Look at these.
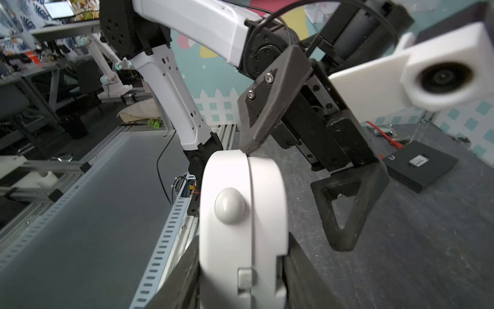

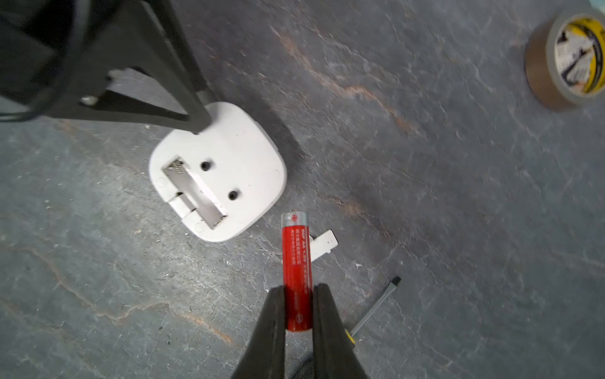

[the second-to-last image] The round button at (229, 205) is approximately 13 mm in width.
